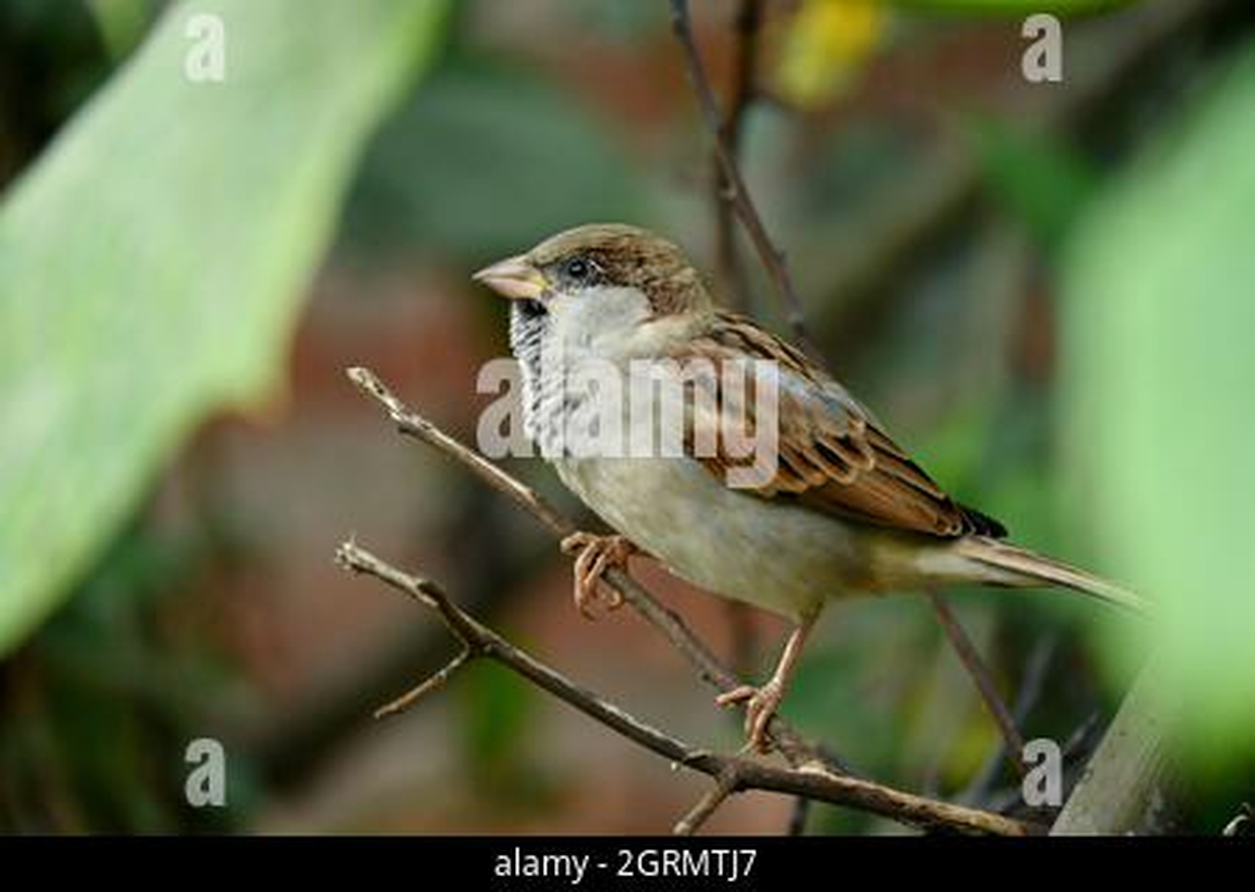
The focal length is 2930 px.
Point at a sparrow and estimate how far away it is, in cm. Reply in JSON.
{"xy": [693, 497], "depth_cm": 61.7}
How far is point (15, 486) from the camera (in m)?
0.372
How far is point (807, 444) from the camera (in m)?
0.624
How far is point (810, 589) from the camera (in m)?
0.624
